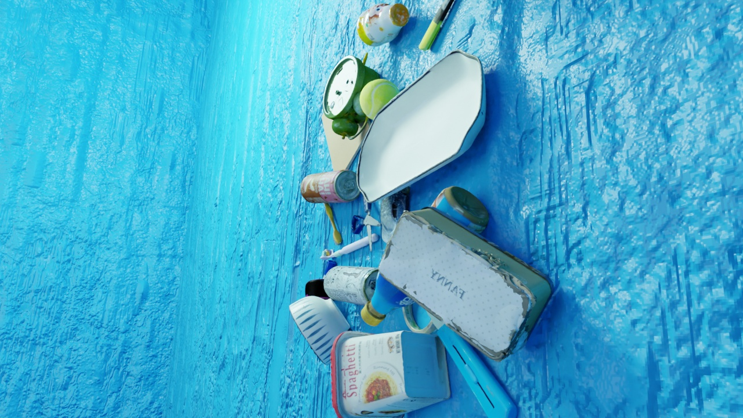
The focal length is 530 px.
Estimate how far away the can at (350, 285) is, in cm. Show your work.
Edge pixels: (323, 285), (375, 285)
Actual span ≈ 8.0 cm
Span in pixels = 375 - 323 = 52 px
Depth = focal length * actual span / span in pixels = 530 * 8.0 / 52 = 81.5 cm
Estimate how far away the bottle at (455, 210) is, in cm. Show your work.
Edge pixels: (477, 197), (361, 316)
Actual span ≈ 20.5 cm
Span in pixels = sqrt((477 - 361)^2 + (316 - 197)^2) = 166 px
Depth = focal length * actual span / span in pixels = 530 * 20.5 / 166 = 65.5 cm
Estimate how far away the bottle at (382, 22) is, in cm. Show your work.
Edge pixels: (357, 21), (407, 21)
Actual span ≈ 8.3 cm
Span in pixels = 407 - 357 = 50 px
Depth = focal length * actual span / span in pixels = 530 * 8.3 / 50 = 88.0 cm
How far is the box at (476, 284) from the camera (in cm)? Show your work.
Edge pixels: (390, 239), (534, 325)
Actual span ≈ 17.4 cm
Span in pixels = sqrt((534 - 390)^2 + (325 - 239)^2) = 168 px
Depth = focal length * actual span / span in pixels = 530 * 17.4 / 168 = 54.9 cm
